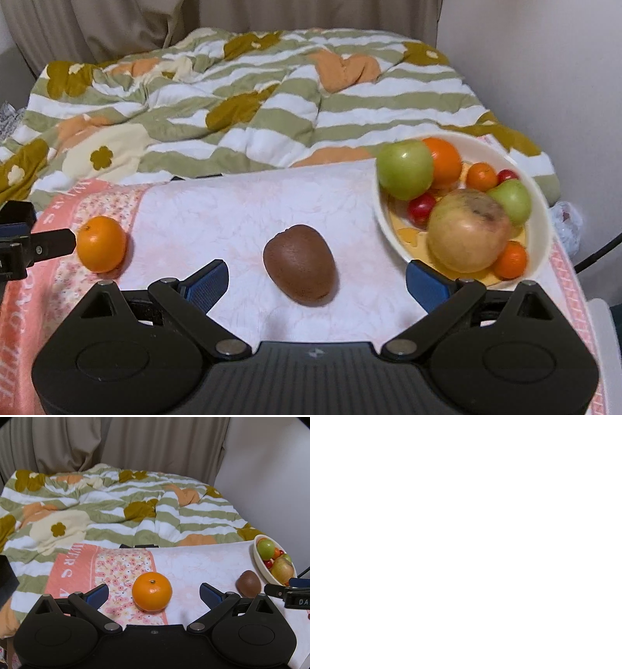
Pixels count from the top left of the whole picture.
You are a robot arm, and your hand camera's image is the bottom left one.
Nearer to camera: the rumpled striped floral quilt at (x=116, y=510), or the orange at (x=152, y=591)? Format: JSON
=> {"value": "orange"}
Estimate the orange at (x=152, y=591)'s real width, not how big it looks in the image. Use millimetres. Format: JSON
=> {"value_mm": 57}
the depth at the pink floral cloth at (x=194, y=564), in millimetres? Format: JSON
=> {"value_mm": 286}
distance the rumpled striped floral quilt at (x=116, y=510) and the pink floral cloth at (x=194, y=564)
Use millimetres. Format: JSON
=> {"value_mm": 486}
